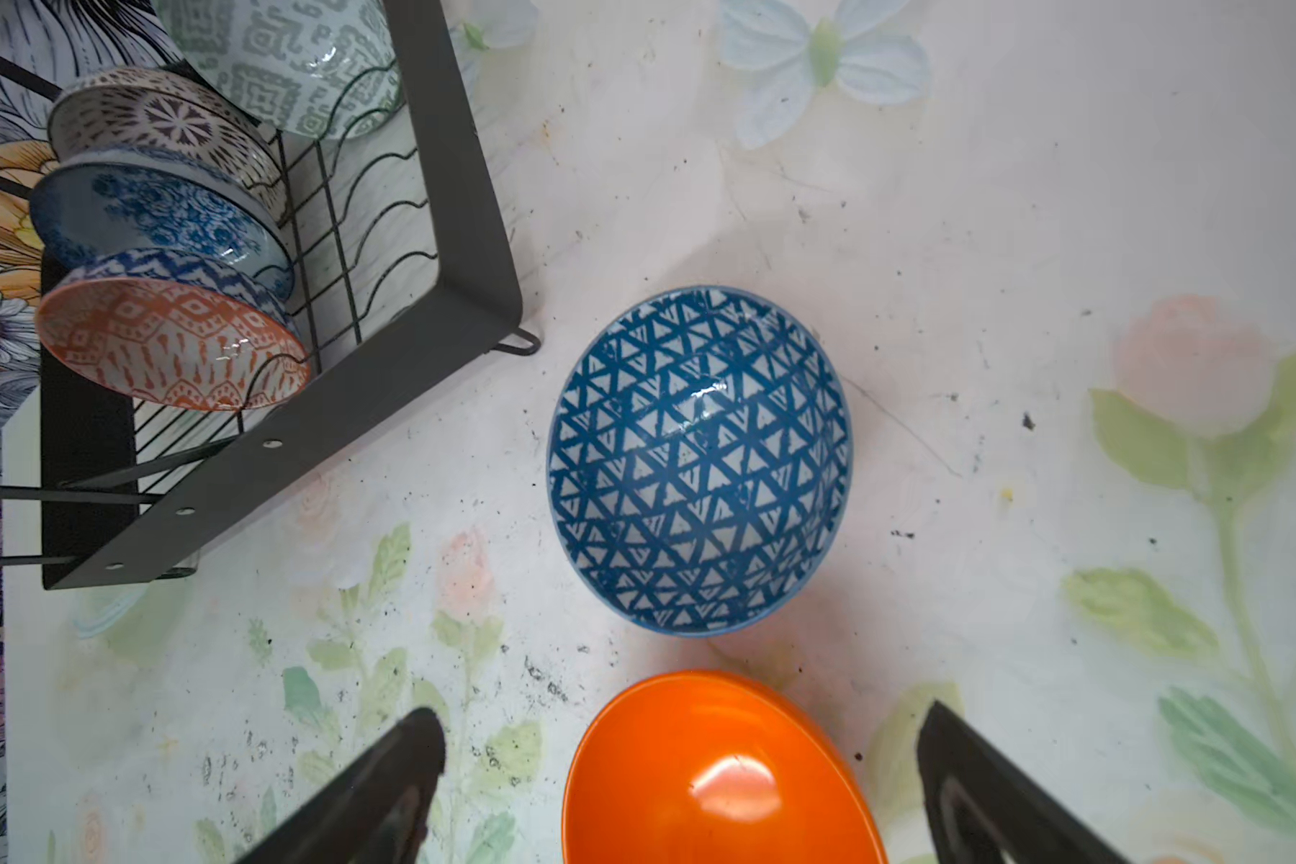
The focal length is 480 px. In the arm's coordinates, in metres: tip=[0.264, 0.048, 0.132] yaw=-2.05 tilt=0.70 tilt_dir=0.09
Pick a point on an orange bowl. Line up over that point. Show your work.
Orange bowl: at (708, 775)
Where the gripper would land: (791, 612)
Gap right in the image: about -0.032 m
Gap up in the image: about -0.060 m
Image right, in the arm's axes = (cos(yaw), sin(yaw)) = (cos(-2.05), sin(-2.05)) = (-0.461, -0.887)
Image up, in the arm's axes = (-sin(yaw), cos(yaw)) = (0.887, -0.461)
Move = gap right * image right + gap up * image up = -0.032 * (-0.461, -0.887) + (-0.060) * (0.887, -0.461) = (-0.038, 0.056) m
New position = tip + move = (0.264, 0.048) + (-0.038, 0.056) = (0.226, 0.104) m
Distance to move = sqrt((-0.038)^2 + 0.056^2) = 0.068 m
Lined up already (within 0.02 m)? 0.068 >= 0.02, so no
